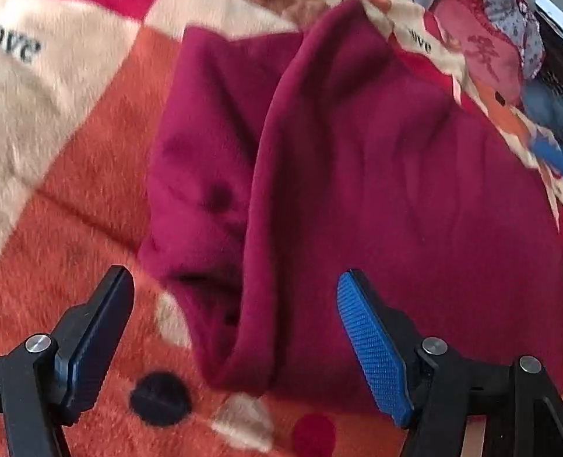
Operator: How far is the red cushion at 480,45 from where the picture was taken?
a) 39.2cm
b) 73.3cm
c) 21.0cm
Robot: b
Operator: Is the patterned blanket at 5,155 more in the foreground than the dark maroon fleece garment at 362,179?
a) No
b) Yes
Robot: b
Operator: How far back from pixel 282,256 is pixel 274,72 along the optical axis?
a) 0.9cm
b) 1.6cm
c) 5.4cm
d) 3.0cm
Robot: d
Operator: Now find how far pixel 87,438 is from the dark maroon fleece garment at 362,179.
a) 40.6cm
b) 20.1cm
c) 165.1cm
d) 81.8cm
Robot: b
